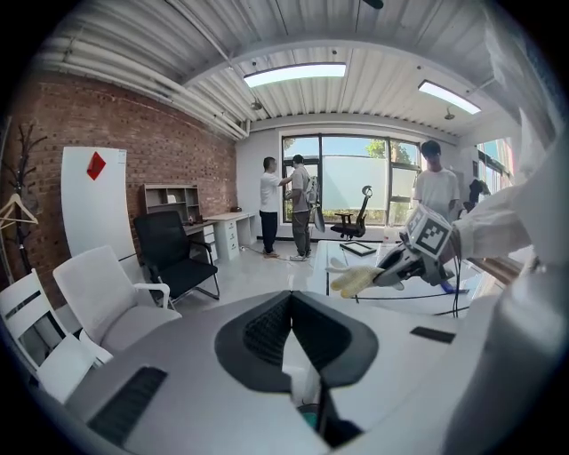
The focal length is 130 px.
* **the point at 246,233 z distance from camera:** 2.86 m
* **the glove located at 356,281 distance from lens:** 0.28 m
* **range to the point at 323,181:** 3.08 m
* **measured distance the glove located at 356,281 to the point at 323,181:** 3.14 m
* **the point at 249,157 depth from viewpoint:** 2.99 m
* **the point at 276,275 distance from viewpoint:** 1.79 m
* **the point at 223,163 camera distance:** 2.61 m
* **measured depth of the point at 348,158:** 2.85 m
